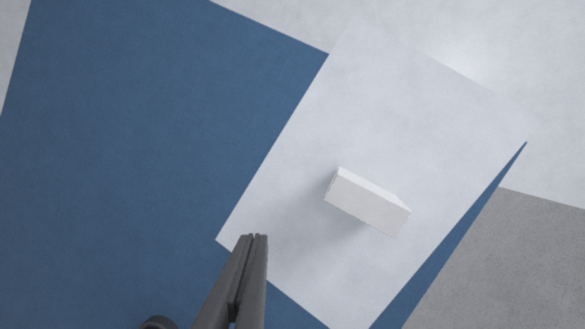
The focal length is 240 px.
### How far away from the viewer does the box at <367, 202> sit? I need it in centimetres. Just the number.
26.5

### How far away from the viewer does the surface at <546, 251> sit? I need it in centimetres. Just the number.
60.0

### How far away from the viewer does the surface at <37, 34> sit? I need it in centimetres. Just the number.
46.5

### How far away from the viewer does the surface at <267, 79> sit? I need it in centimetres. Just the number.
37.5

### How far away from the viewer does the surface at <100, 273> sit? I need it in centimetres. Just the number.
47.7

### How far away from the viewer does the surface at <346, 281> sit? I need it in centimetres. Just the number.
37.3

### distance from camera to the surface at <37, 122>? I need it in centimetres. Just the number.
48.1

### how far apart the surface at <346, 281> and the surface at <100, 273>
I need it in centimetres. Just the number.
47.9

